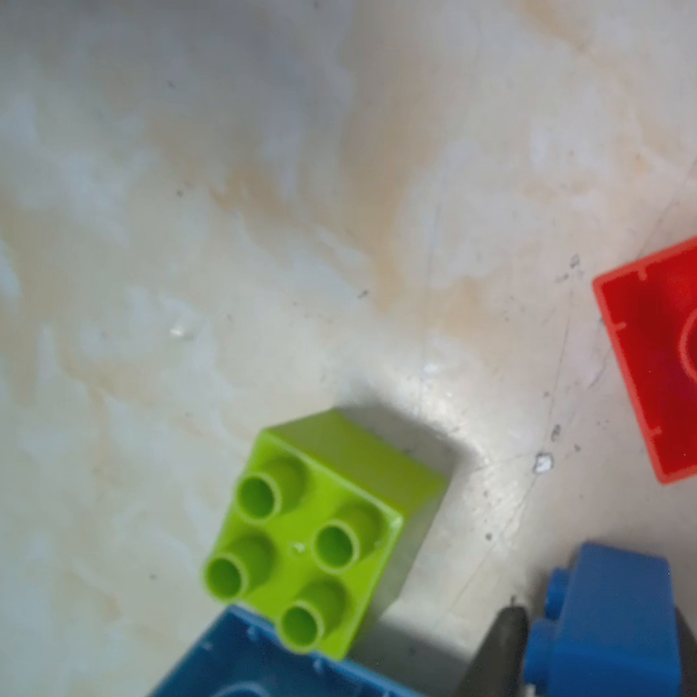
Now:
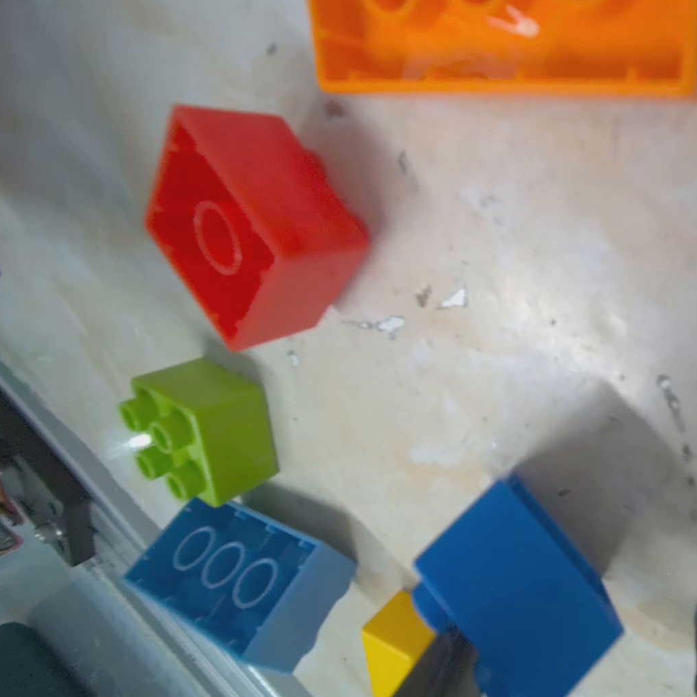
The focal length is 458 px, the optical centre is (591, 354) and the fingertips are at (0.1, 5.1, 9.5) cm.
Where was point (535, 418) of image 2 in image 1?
out of view
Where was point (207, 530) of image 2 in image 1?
[258, 692]
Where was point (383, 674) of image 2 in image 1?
out of view
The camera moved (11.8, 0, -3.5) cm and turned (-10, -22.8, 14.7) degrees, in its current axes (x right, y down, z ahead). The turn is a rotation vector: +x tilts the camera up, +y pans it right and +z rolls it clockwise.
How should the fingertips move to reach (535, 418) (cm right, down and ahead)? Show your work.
Match in image 1: out of view, so can't triangulate
Estimated depth ≈ 9.8 cm
Right of the camera = (x - centre x) × depth / focal length = (535 - 591) × 9.8 / 458 = -1.2 cm
Down from the camera = (y - centre y) × depth / focal length = (418 - 354) × 9.8 / 458 = 1.4 cm
From the fingertips = (right, down, depth) - fingertips = (-1.2, 1.4, 9.8) - (0.1, 5.1, 9.5) = (-1.3, -3.7, 0.3) cm
Between the fingers? no
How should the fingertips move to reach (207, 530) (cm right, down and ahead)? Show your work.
Match in image 1: (258, 692)
Lens distortion: small
Corrected for the turn = (258, 692) rotated by (10, 22.8, -14.7) degrees = (562, 582)
Parallax in x = 562 - 207 = 355 px
Pixels from centre = 562 - 591 = -29 px
Depth = (focal length × move right - pixels from centre × move ahead) / parallax = (458 × 11.8 - (-29) × (-3.5)) / 355 = (5404.4 - 101.5) / 355 = 5302.9 / 355 = 14.9 cm
Right of the camera ≈ -12.6 cm
Down from the camera ≈ 5.3 cm
From the fingertips = (right, down, depth) - fingertips = (-12.6, 5.3, 14.9) - (0.1, 5.1, 9.5) = (-12.7, 0.2, 5.4) cm
Between the fingers? no
